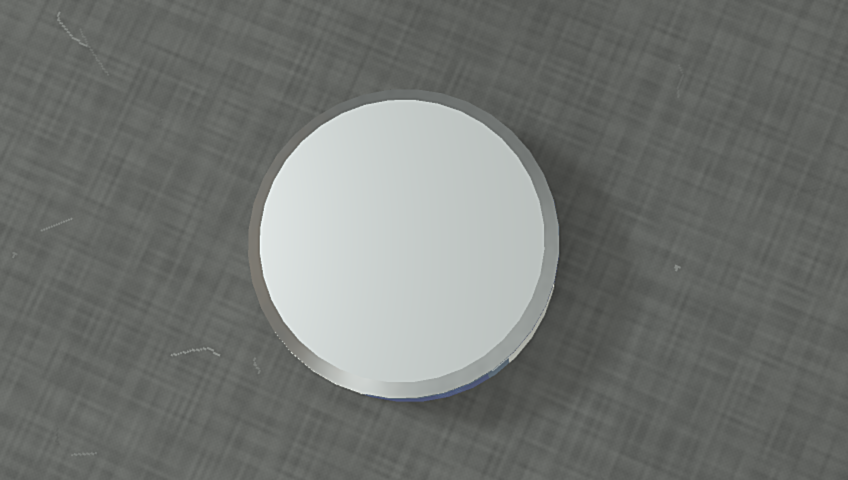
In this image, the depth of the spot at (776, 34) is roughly 16.6 inches.
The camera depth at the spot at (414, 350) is 14.9 inches.
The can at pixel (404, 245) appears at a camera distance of 15.1 inches.
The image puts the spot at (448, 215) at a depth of 15.1 inches.
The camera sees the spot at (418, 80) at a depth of 16.8 inches.
